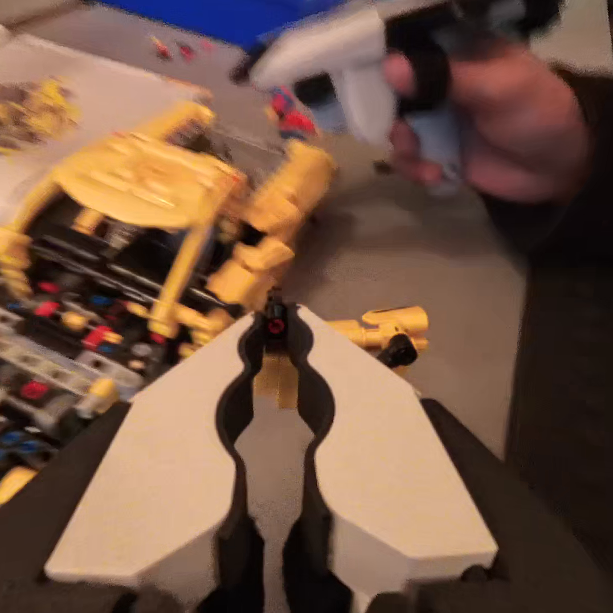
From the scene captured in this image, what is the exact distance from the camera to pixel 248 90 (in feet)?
1.468

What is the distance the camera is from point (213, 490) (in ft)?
0.236

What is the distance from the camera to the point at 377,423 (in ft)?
0.292

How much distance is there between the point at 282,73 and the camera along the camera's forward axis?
0.765 ft

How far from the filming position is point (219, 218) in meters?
0.236

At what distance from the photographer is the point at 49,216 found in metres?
0.243

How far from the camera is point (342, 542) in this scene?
66 millimetres

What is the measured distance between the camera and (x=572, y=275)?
29.7 cm

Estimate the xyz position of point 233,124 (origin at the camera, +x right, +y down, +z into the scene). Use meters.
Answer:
(-0.062, -0.147, 0.397)

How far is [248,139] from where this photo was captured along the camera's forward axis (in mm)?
295

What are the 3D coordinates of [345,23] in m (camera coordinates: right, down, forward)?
(0.017, -0.131, 0.234)

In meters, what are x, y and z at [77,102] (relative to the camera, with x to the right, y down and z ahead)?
(-0.184, -0.158, 0.376)
